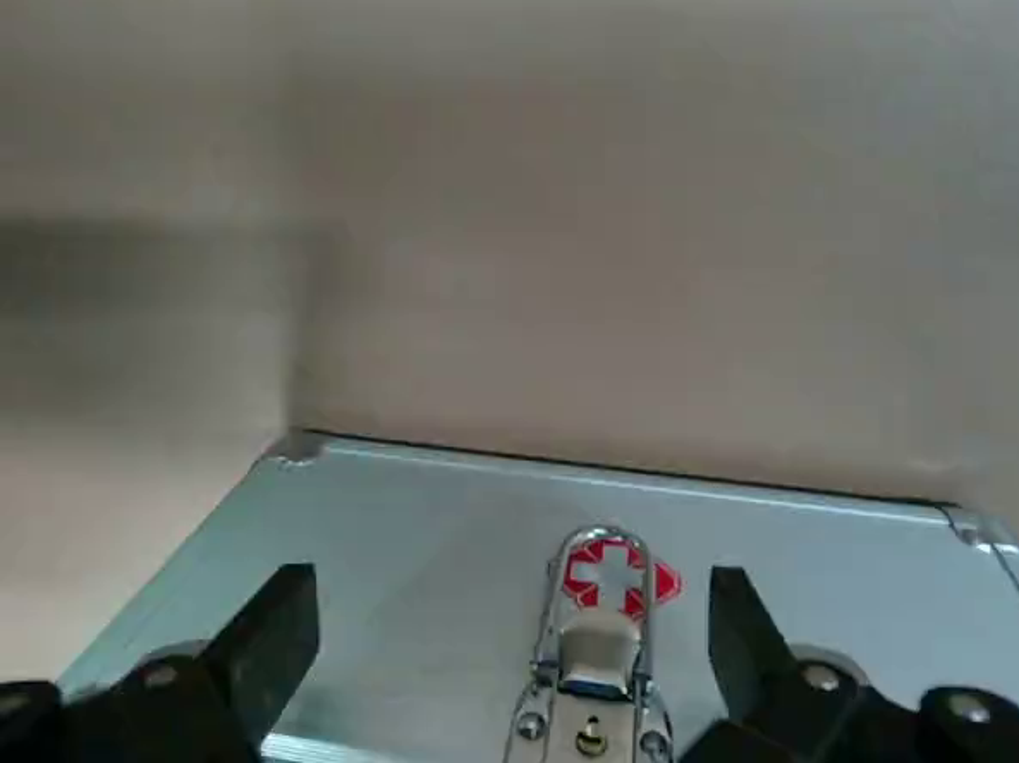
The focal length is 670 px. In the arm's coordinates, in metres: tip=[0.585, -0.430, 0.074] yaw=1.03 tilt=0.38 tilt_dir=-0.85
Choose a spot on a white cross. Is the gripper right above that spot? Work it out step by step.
White cross: at (617, 576)
Spot straight below the gripper: (558, 407)
Error right in the image: about 0.023 m
Error up in the image: about -0.014 m
Image right, in the arm's axes = (cos(yaw), sin(yaw)) = (cos(1.03), sin(1.03)) = (0.515, 0.857)
Image up, in the arm's axes = (-sin(yaw), cos(yaw)) = (-0.857, 0.515)
Move = error right * image right + error up * image up = 0.023 * (0.515, 0.857) + (-0.014) * (-0.857, 0.515) = (0.024, 0.013) m
Goal = tip + move = (0.585, -0.430) + (0.024, 0.013) = (0.609, -0.417) m
Length of the move = sqrt(0.024^2 + 0.013^2) = 0.027 m
Lined up (within 0.02 m)? 0.027 >= 0.02, so no
